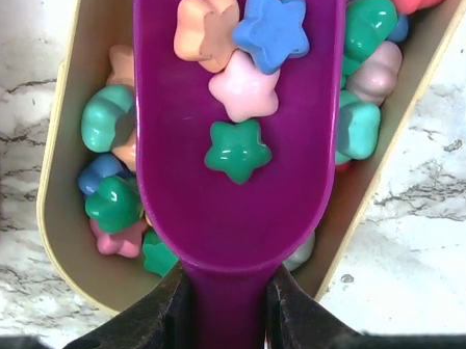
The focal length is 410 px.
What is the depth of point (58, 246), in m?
0.145
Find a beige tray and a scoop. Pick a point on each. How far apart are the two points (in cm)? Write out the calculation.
Beige tray: at (113, 283), depth ≈ 15.9 cm
Scoop: at (231, 232), depth ≈ 12.5 cm
Gap in the image plane ≈ 5.2 cm
Depth gap = 15.9 − 12.5 = 3.4 cm
Straight-line distance = √(gap in the image plane² + depth gap²) = √(5.2² + 3.4²) = 6.2 cm
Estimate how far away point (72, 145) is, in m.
0.139
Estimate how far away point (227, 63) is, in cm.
12.4
